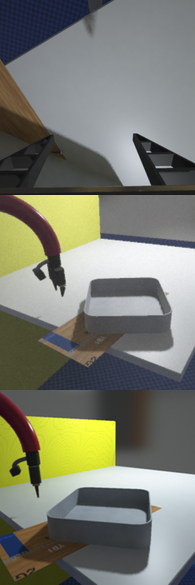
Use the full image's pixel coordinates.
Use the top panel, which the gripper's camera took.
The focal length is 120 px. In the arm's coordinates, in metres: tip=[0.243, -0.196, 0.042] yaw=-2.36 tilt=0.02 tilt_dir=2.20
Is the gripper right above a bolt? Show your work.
Bolt: pixel (57, 152)
Where the gripper would land: (94, 103)
Error right in the image ≈ -0.056 m
Error up in the image ≈ -0.072 m
Image right, in the arm's axes = (cos(yaw), sin(yaw)) = (cos(-2.36), sin(-2.36)) = (-0.710, -0.704)
Image up, in the arm's axes = (-sin(yaw), cos(yaw)) = (0.704, -0.710)
Move = error right · image right + error up · image up = -0.056 · (-0.710, -0.704) + (-0.072) · (0.704, -0.710) = (-0.011, 0.091) m
Goal = tip + move = (0.243, -0.196) + (-0.011, 0.091) = (0.232, -0.105) m
Length of the move = √((-0.011)² + 0.091²) = 0.092 m
Lined up (within 0.02 m)? 0.092 ≥ 0.02, so no
